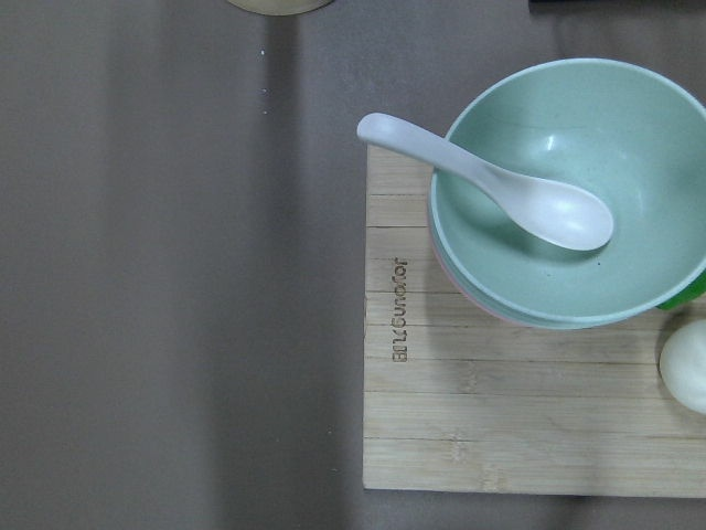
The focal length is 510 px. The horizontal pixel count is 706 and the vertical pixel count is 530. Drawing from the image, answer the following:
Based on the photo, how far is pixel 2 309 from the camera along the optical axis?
0.38 metres

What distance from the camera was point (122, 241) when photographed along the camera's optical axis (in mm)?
378

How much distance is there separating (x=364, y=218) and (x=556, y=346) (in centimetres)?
15.9

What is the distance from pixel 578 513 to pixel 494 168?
0.24m

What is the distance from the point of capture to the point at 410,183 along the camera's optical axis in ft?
1.17

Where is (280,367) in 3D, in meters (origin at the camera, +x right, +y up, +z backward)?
(-0.052, -0.073, -0.361)

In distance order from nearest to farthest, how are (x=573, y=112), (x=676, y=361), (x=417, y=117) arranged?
(x=573, y=112) < (x=676, y=361) < (x=417, y=117)

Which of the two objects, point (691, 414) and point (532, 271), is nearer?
point (532, 271)

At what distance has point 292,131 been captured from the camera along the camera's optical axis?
37.9 cm

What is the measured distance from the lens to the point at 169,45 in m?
0.39

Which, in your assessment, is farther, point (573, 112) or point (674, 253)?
point (573, 112)

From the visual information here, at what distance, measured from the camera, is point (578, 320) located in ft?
0.76

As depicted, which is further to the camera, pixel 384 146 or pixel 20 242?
pixel 20 242

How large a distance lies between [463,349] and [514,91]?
16.8cm

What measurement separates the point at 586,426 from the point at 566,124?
197 millimetres

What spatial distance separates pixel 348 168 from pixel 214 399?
191mm

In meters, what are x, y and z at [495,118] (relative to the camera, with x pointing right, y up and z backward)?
(0.078, 0.080, -0.283)

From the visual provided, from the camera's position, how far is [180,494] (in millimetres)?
356

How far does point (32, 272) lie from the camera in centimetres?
38.0

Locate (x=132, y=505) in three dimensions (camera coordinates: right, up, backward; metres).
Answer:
(-0.156, -0.170, -0.358)

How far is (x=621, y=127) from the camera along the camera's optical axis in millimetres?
276

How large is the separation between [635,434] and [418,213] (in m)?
0.21

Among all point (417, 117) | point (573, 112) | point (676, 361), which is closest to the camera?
point (573, 112)
